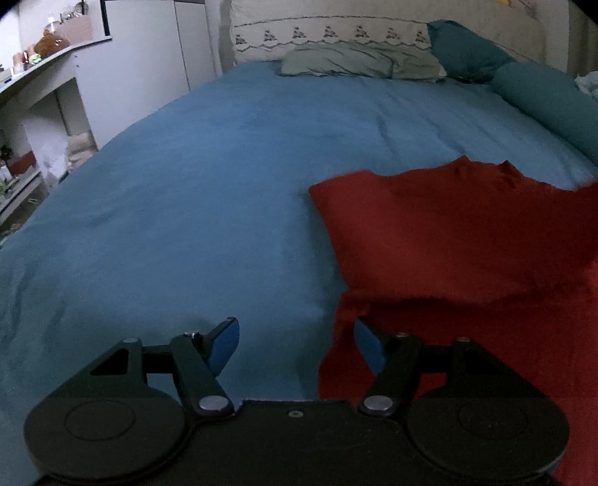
Looking at this photo, what's the depth of the spot at pixel (493, 183)? Give it in millimetres. About 272mm
Give me the depth of the spot at pixel (392, 178). Give it in millimetres. About 274mm
How far does the camera sit from the spot at pixel (525, 267)? Give it in millimetres. About 172mm
Please verify whether the lens is less than 80mm from the spot at pixel (404, 306). Nope
Next: the spot at pixel (234, 113) or the spot at pixel (416, 132), which is closer to the camera? The spot at pixel (416, 132)
For the log: distance between the spot at pixel (525, 267) and the spot at pixel (416, 132)? Give it in millimetres. About 306mm
